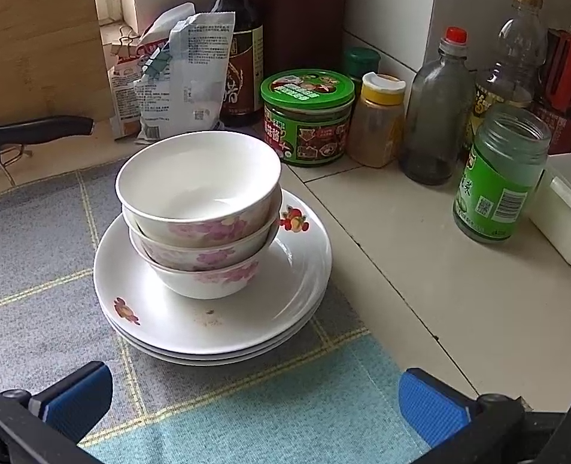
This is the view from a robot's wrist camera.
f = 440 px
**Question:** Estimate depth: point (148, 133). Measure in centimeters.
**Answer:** 51.9

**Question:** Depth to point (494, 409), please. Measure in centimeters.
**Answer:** 8.4

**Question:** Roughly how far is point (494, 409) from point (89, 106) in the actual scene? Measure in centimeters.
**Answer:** 49.8

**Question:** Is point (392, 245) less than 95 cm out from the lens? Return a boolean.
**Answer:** True

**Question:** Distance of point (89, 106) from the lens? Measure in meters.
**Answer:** 0.461

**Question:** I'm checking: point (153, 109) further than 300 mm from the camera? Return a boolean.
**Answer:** True

